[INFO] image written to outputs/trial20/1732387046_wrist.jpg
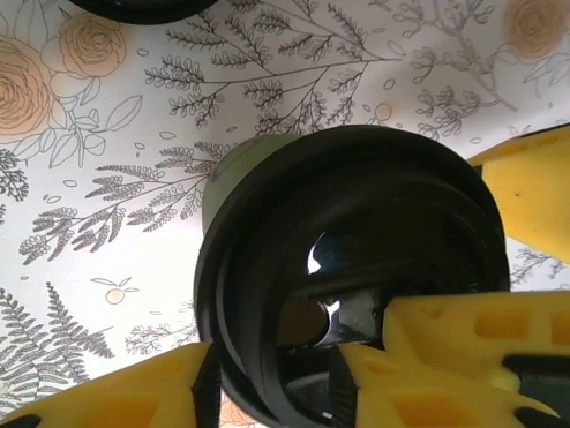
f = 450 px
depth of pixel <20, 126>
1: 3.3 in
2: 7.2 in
2
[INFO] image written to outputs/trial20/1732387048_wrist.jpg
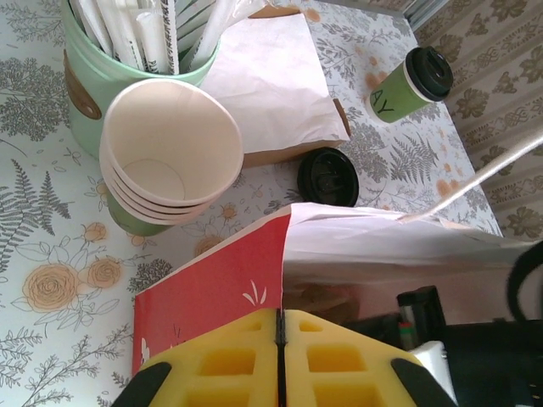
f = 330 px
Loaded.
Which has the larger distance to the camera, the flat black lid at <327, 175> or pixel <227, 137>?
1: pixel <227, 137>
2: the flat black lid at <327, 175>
2
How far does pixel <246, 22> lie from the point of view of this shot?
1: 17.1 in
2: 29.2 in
1
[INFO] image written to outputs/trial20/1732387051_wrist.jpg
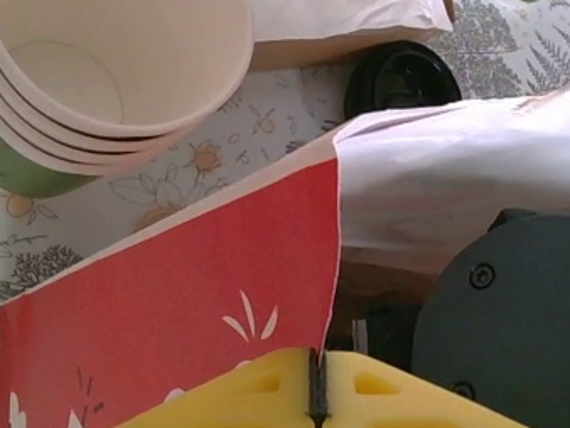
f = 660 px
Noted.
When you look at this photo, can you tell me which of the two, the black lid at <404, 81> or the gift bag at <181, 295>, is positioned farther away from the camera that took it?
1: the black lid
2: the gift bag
1
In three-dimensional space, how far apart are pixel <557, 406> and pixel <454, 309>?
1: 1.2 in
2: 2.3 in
1
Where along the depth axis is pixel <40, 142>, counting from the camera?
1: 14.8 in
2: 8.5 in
2
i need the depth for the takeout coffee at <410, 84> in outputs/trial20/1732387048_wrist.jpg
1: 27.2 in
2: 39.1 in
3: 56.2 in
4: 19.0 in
4
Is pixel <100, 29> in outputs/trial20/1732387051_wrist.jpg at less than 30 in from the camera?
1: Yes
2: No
1
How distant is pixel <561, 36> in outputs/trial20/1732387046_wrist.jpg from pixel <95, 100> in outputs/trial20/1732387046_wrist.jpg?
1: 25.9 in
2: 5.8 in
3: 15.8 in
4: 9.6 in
4
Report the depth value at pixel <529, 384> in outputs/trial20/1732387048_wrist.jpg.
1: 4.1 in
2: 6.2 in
2
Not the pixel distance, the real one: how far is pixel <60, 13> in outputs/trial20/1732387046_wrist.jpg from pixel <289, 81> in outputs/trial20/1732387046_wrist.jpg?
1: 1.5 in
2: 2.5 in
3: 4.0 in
3
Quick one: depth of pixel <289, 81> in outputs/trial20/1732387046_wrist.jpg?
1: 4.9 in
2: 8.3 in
2
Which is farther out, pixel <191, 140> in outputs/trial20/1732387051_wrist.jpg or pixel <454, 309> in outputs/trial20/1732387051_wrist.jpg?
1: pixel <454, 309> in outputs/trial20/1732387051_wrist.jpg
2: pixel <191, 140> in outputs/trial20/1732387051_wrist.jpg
2
